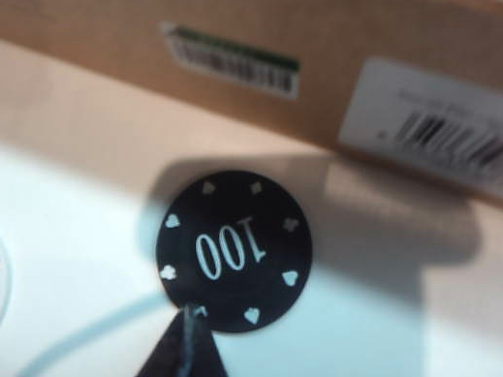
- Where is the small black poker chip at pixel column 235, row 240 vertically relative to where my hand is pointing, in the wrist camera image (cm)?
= up 0.5
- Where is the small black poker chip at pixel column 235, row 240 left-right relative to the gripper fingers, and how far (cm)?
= right 1.0
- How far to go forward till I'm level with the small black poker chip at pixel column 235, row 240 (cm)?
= 1.8
